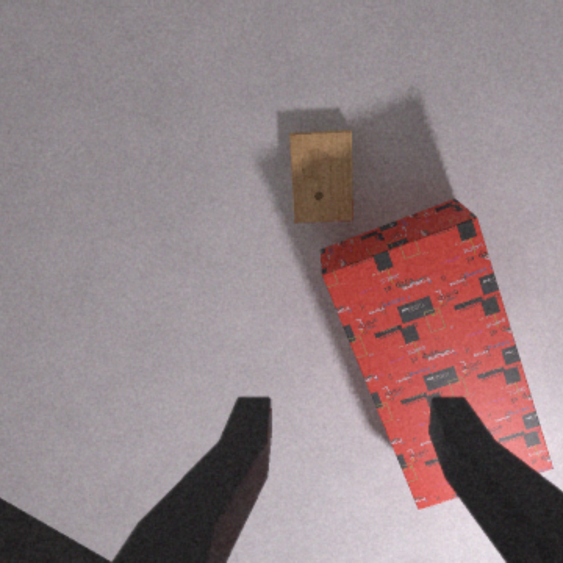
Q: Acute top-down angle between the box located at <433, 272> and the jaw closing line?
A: 68 deg.
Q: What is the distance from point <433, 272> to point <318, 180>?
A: 11.0 cm.
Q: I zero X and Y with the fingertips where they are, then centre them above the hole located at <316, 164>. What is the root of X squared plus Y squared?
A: 1.4 cm.
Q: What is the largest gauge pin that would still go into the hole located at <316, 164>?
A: 2.3 cm.
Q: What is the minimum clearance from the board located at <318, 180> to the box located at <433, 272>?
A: 1.5 cm.
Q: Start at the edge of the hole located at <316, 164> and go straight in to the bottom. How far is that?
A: 0.3 cm.
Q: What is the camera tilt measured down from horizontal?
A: 70 deg.
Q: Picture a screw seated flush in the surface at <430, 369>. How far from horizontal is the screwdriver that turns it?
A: 90 deg.
